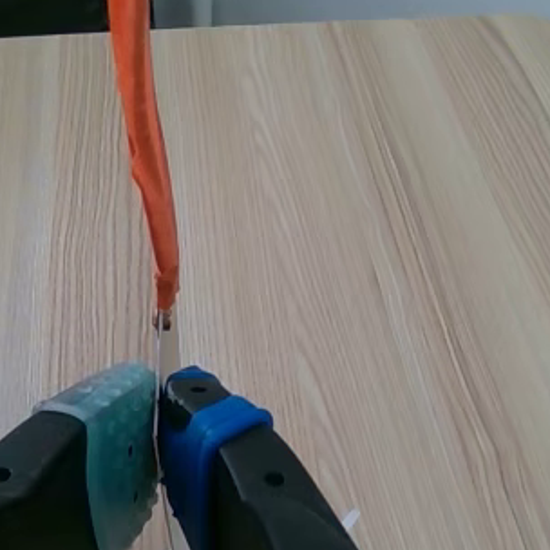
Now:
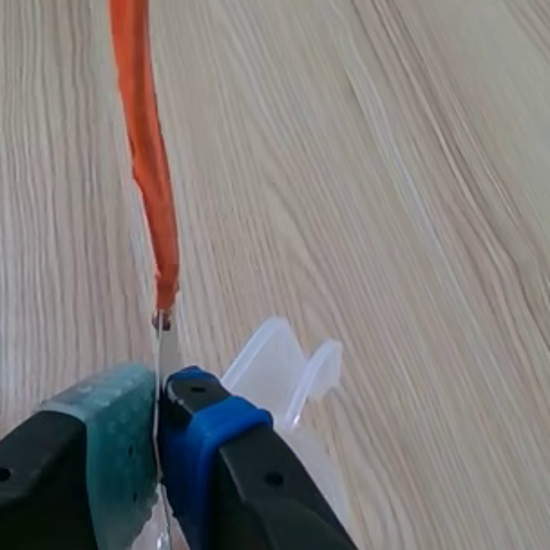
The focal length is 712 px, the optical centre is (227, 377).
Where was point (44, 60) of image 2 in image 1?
[117, 205]
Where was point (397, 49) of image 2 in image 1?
[416, 249]
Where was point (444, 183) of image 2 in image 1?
[445, 372]
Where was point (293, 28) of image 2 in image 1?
[332, 215]
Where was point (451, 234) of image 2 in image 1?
[447, 417]
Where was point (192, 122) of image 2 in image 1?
[240, 283]
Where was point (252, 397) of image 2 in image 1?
hidden
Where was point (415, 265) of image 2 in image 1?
[415, 439]
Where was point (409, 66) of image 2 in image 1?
[425, 265]
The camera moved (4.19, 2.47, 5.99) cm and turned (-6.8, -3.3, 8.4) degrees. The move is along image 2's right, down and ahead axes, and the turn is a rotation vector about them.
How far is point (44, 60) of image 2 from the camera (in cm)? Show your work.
Same point in image 1: (117, 205)
Lens distortion: small
Corrected for the turn = (117, 205) rotated by (6.8, 3.3, -8.4) degrees = (125, 130)
Shift in x = 125 - 44 = 81 px
Pixels from centre = 125 - 227 = -102 px
Depth = (focal length × move right - pixels from centre × move ahead) / shift = (712 × 4.19 - (-102) × 5.99) / 81 = (2983.28 - (-610.98)) / 81 = 3594.26 / 81 = 44.4 cm
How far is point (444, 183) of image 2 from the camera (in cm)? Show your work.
Same point in image 1: (445, 372)
Lens distortion: small
Corrected for the turn = (445, 372) rotated by (6.8, 3.3, -8.4) degrees = (484, 250)
Shift in y = 250 - 183 = 67 px
Pixels from centre = 250 - 377 = -127 px
Depth = (focal length × move down - pixels from centre × move ahead) / shift = (712 × 2.47 - (-127) × 5.99) / 67 = (1758.64 - (-760.73)) / 67 = 2519.37 / 67 = 37.6 cm
